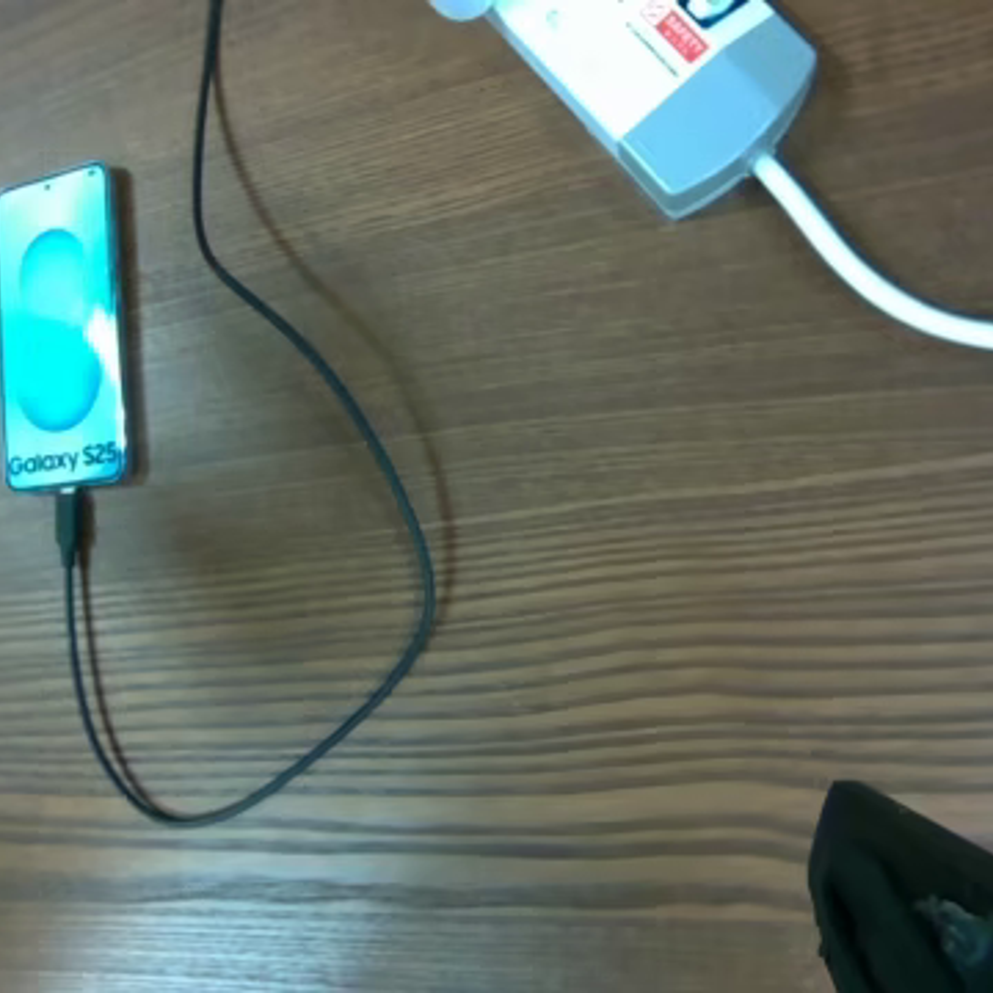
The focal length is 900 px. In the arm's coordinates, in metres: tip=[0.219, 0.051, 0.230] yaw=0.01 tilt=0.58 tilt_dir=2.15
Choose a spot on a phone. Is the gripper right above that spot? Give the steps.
Phone: pixel (56, 279)
Spot straight below the gripper: (609, 622)
Gap right in the picture: about -0.247 m
Gap up in the picture: about 0.147 m
Picture right, in the arm's axes = (cos(yaw), sin(yaw)) = (cos(0.01), sin(0.01)) = (1.000, 0.010)
Picture up, in the arm's axes = (-sin(yaw), cos(yaw)) = (-0.010, 1.000)
Move = gap right * picture right + gap up * picture up = -0.247 * (1.000, 0.010) + 0.147 * (-0.010, 1.000) = (-0.248, 0.145) m
Target = tip + move = (0.219, 0.051) + (-0.248, 0.145) = (-0.029, 0.196) m
Length of the move = sqrt((-0.248)^2 + 0.145^2) = 0.287 m
Lined up (within 0.02 m)? 0.287 >= 0.02, so no
